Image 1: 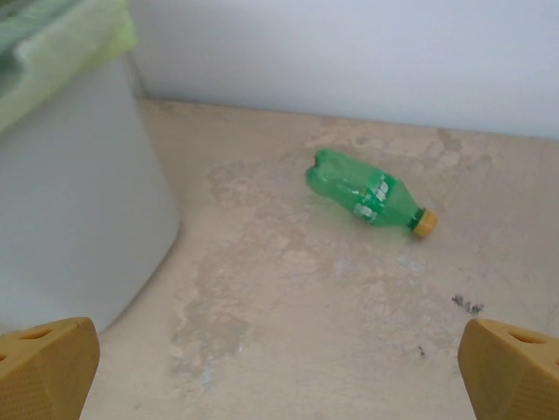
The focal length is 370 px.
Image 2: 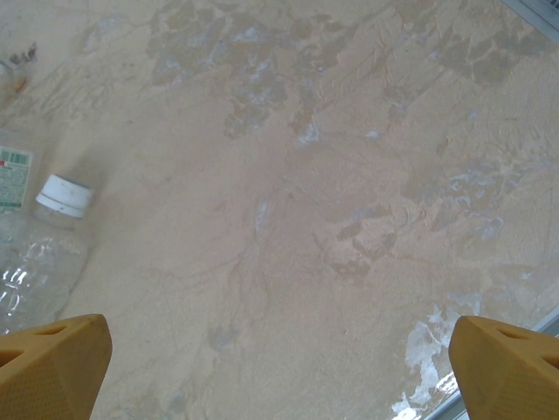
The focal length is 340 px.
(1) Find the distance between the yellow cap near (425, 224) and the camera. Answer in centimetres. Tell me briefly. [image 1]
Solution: That's 41.9 cm.
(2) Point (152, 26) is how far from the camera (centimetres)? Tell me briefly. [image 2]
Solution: 29.9 cm, roughly.
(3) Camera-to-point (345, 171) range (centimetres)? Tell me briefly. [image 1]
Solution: Looks like 43.6 cm.
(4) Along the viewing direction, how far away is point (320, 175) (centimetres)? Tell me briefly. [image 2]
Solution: It's roughly 25.4 cm from the lens.
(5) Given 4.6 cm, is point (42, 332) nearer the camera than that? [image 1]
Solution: No
